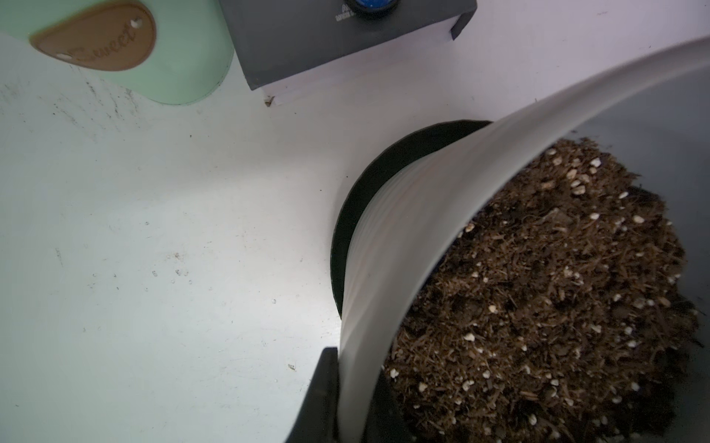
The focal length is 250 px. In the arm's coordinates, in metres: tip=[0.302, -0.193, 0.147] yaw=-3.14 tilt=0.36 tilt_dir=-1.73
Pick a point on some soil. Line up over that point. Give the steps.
Soil: pixel (548, 328)
Going straight down, the gripper lands at: (342, 258)
Error right in the picture: about 0.110 m
Error up in the picture: about -0.011 m
Picture right, in the arm's axes = (cos(yaw), sin(yaw)) = (cos(-3.14), sin(-3.14)) = (-1.000, -0.002)
Picture up, in the arm's axes = (-sin(yaw), cos(yaw)) = (0.002, -1.000)
Move = error right * picture right + error up * picture up = 0.110 * (-1.000, -0.002) + (-0.011) * (0.002, -1.000) = (-0.110, 0.011) m
New position = tip + move = (0.302, -0.193) + (-0.110, 0.011) = (0.192, -0.182) m
Length of the move = sqrt((-0.110)^2 + 0.011^2) = 0.111 m
Lined up before moving (within 0.02 m)? 0.111 >= 0.02, so no
